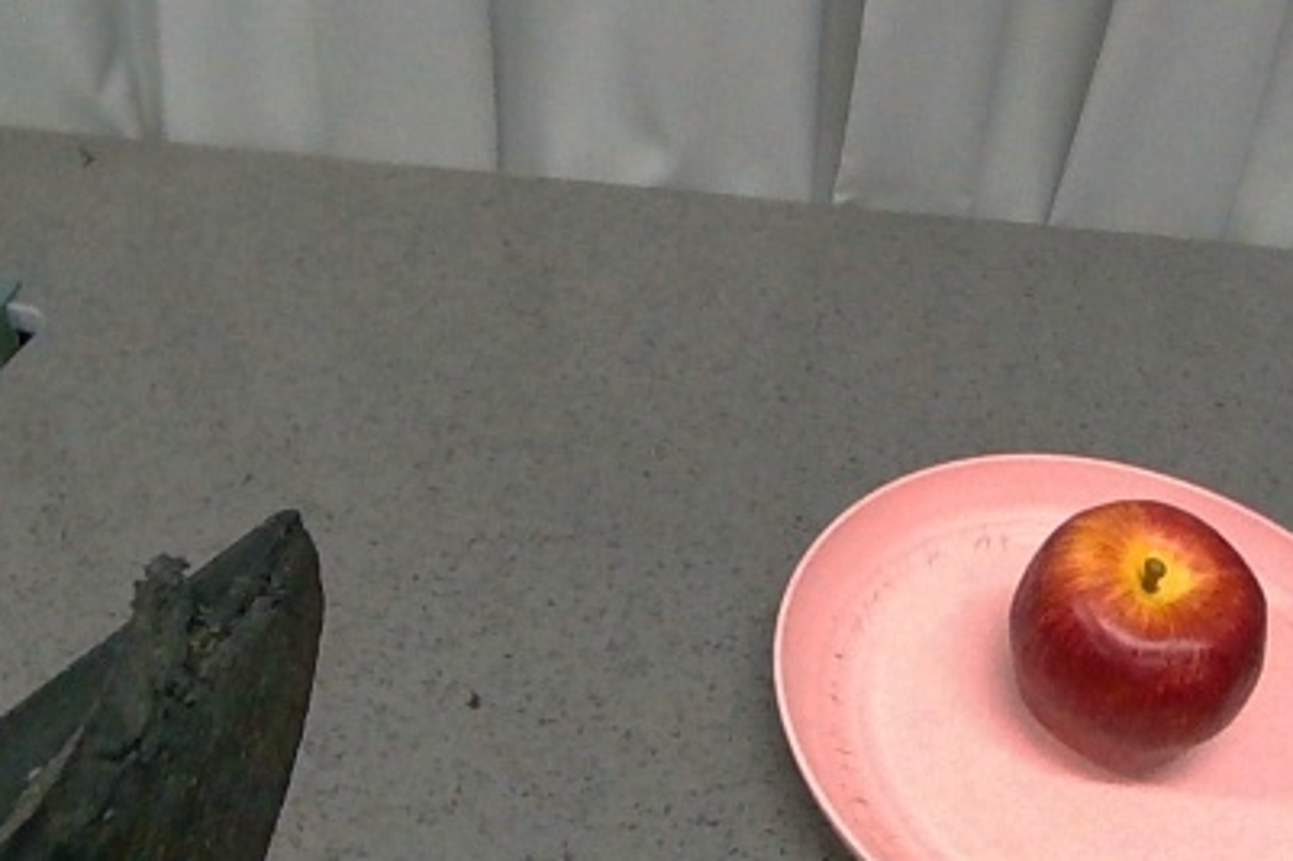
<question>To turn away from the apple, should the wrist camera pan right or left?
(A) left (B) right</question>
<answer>(A)</answer>
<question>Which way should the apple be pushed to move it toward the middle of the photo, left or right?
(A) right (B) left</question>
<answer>(B)</answer>
